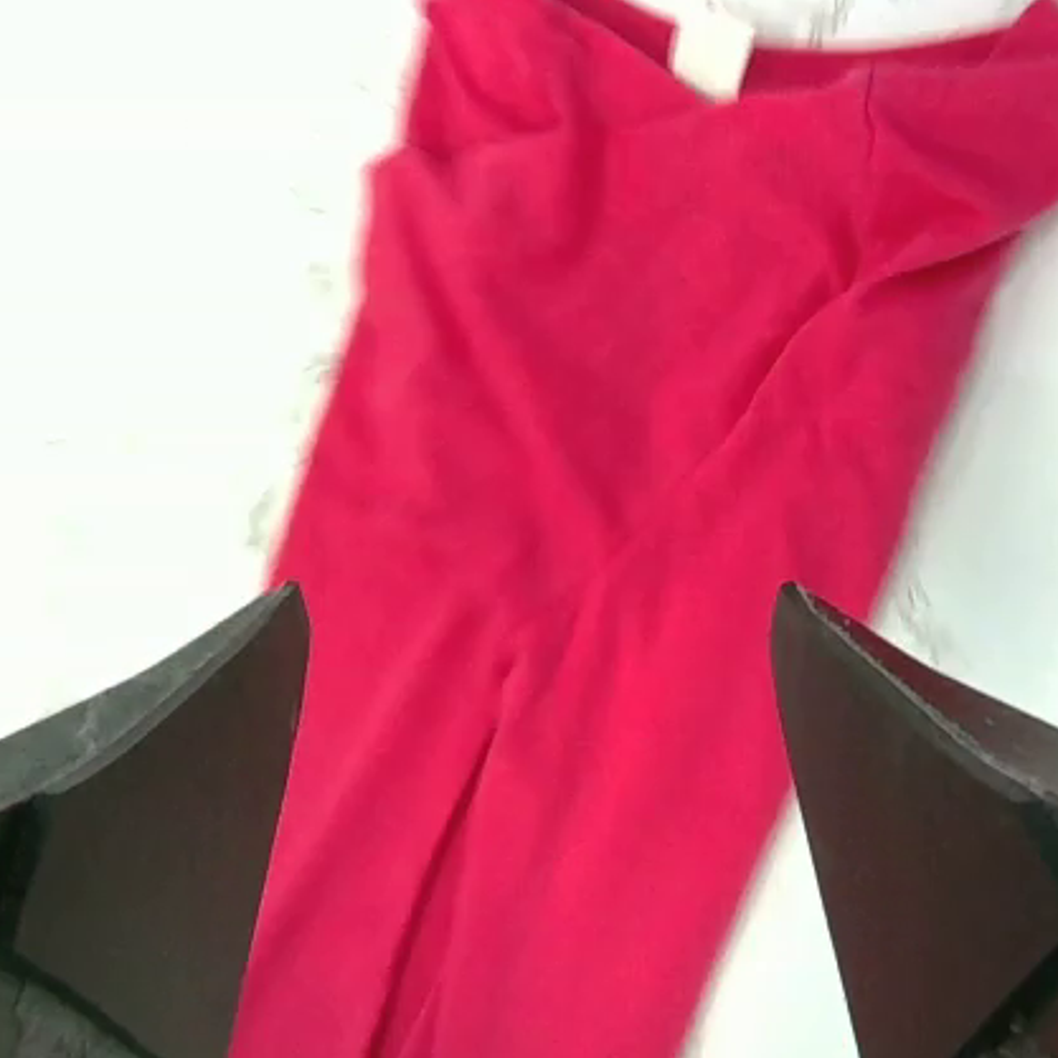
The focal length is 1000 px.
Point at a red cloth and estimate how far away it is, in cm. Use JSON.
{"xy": [663, 336], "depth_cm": 30.8}
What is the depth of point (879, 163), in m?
0.29
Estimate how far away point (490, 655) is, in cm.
32.8
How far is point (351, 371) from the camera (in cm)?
36.0
